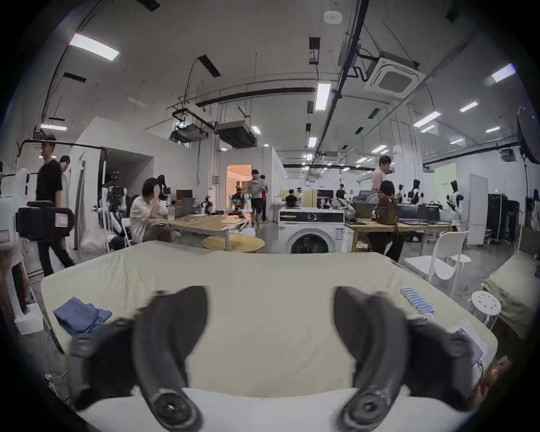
In this picture, how far from the camera is the surface at (215, 160) (centimeters)? Roughly is fine.
Answer:
I'd say 612 cm.
Let me know the depth of the surface at (381, 105). Give it in centimeters. Roughly is fine.
Answer:
I'd say 451 cm.
In terms of distance from the camera, does the surface at (185, 204) exceed the surface at (136, 246)?
Answer:
Yes
Which one's nearer, the surface at (323, 320) or the surface at (288, 201)?
Answer:
The surface at (323, 320), it seems.
What's the camera depth reading for the surface at (212, 149) (centimeters)? Roughly is fine.
Answer:
That's 584 cm.
